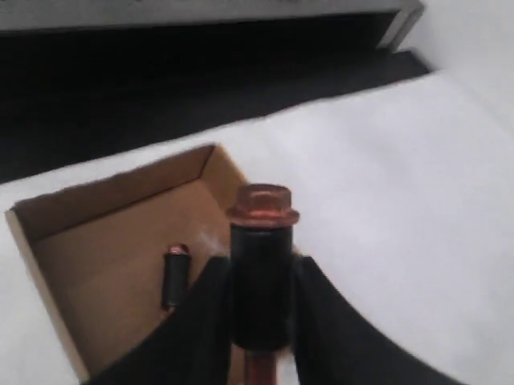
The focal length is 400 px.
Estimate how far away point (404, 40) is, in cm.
57.2
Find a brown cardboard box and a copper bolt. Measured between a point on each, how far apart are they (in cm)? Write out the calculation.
Brown cardboard box: pixel (93, 241), depth ≈ 29.0 cm
Copper bolt: pixel (263, 204), depth ≈ 10.5 cm
Offset in the image plane ≈ 12.7 cm
Depth offset = 29.0 - 10.5 = 18.5 cm
Total distance = √(offset in the image plane² + depth offset²) = √(12.7² + 18.5²) = 22.4 cm
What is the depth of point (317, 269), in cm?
10.6
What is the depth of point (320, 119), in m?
0.436
